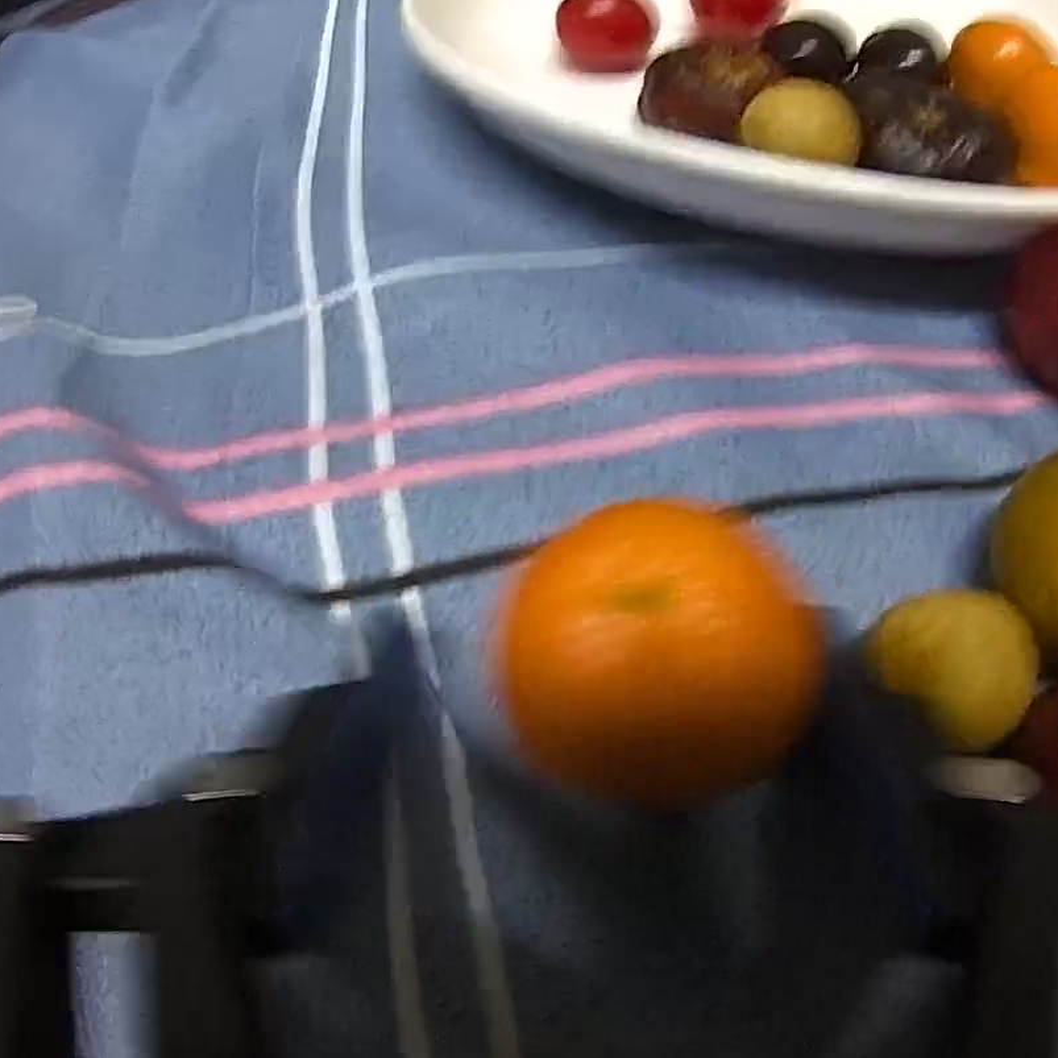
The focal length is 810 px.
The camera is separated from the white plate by 0.240 meters.
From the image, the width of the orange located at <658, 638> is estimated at 0.043 meters.
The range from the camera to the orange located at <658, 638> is 0.095 meters.
